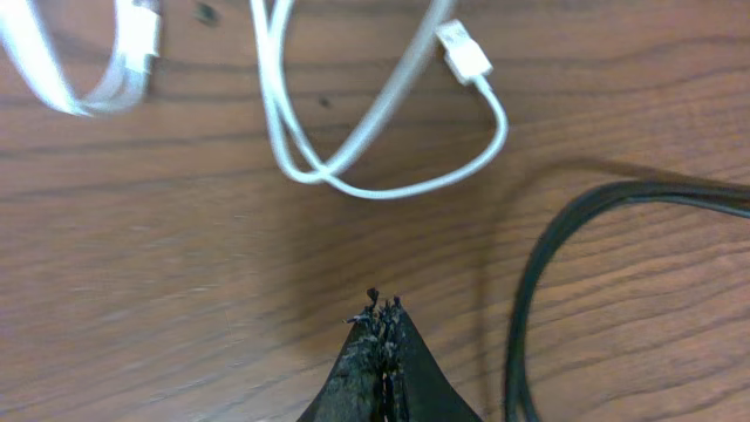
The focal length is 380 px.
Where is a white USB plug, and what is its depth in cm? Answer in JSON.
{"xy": [466, 60], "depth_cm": 16.4}
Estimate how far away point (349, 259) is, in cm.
14.8
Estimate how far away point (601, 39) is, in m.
0.178
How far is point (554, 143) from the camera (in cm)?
16.5
